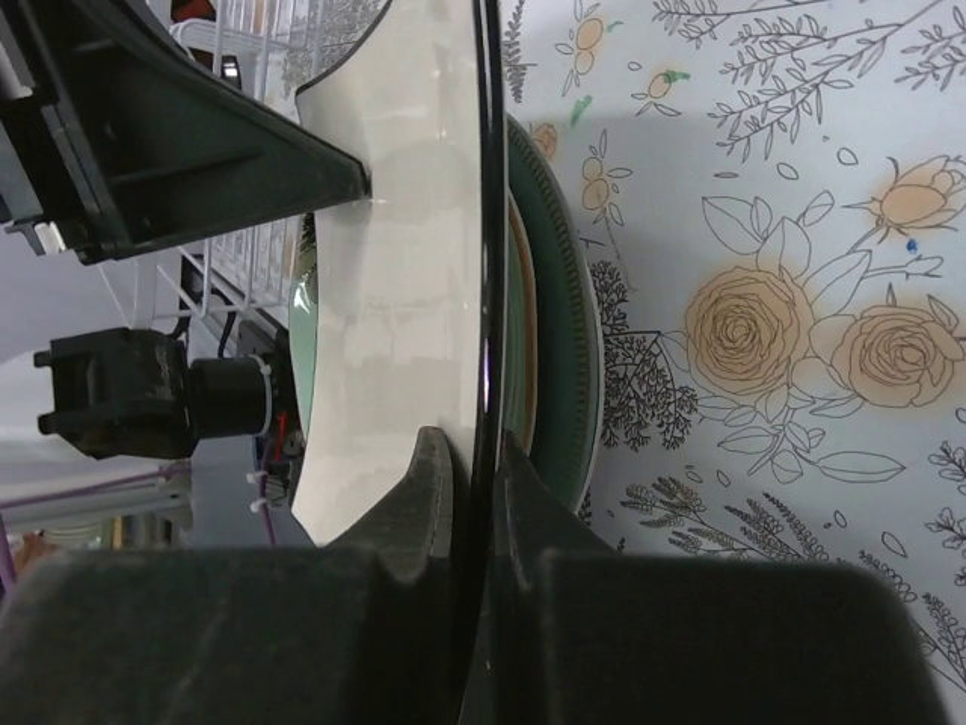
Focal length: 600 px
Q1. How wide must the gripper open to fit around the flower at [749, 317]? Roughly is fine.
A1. 0.04m

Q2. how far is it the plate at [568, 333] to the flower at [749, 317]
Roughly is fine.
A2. 0.06m

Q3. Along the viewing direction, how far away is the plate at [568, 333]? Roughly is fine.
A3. 0.17m

